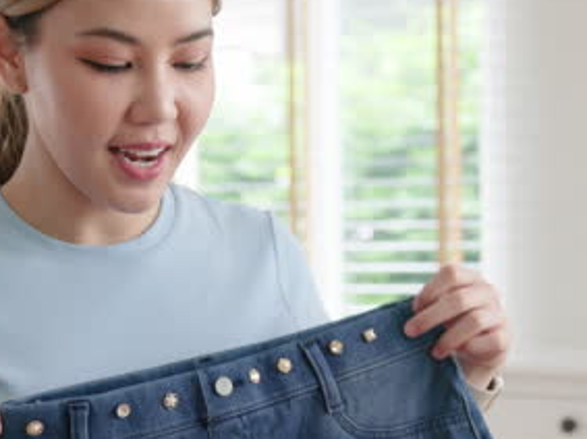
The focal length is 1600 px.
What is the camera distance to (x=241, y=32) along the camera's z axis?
170 inches

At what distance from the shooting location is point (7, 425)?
4.48ft

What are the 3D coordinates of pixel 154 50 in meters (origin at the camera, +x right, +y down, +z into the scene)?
(-0.13, -0.16, 1.56)

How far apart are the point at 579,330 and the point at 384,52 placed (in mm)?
887

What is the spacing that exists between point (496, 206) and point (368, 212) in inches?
15.2

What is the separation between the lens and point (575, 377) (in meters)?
3.20

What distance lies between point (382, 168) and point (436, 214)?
0.22m

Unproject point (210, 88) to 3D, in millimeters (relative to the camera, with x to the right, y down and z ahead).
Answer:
(-83, -132, 1626)

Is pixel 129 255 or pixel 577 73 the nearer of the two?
pixel 129 255

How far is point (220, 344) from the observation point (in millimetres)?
1685

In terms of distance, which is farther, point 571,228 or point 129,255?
point 571,228

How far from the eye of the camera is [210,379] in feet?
4.73

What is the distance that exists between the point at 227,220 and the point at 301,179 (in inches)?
93.9

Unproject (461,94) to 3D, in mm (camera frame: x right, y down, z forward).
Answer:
(416, -310, 3959)

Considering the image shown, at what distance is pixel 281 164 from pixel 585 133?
2.87 ft

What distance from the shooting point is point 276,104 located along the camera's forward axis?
426 centimetres

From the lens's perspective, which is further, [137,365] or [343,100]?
[343,100]

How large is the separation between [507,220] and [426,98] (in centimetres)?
38

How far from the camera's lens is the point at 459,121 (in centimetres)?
393

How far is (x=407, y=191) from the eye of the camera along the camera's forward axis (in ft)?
13.3

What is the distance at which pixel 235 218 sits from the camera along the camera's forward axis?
5.90 ft
